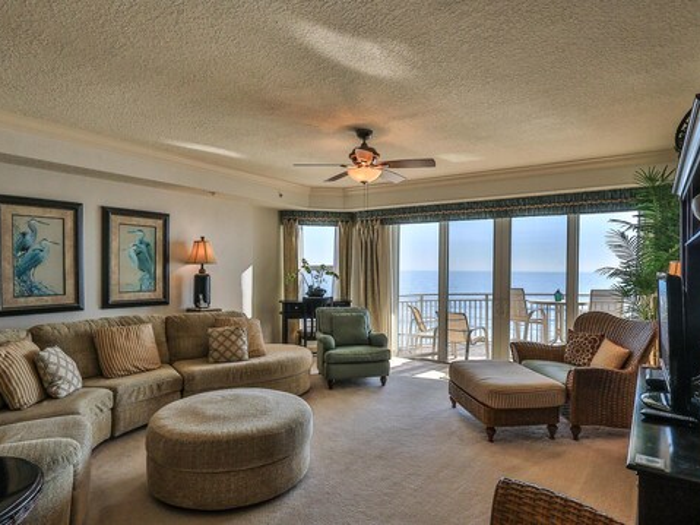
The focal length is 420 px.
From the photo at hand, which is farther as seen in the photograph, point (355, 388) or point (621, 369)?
point (355, 388)

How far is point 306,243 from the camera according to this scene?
656cm

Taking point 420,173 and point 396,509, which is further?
point 420,173

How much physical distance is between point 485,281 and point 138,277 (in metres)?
4.27

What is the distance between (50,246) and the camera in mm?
3967

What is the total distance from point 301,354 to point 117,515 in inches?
90.8

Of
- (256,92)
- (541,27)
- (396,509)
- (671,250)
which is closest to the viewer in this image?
(541,27)

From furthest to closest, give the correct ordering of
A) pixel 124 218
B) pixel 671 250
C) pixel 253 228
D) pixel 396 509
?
1. pixel 253 228
2. pixel 124 218
3. pixel 671 250
4. pixel 396 509

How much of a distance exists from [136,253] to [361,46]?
11.8 ft

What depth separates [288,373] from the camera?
4265mm

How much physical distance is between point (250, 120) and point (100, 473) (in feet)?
8.95

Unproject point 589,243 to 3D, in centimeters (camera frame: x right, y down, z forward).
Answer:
(283, -22, 478)

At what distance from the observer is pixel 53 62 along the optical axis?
245cm

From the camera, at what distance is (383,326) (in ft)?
20.7

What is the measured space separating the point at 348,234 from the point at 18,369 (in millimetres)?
4415

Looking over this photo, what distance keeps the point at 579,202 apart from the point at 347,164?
272cm

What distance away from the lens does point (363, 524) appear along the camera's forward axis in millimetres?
2220

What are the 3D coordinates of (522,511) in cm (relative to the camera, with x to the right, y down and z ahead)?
(50, 72, 118)

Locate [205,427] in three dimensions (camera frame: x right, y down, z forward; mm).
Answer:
(-851, 977, 2492)

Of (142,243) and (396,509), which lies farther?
(142,243)

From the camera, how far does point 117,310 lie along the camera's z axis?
14.8ft

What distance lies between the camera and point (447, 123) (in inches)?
132

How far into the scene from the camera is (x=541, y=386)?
3252 mm
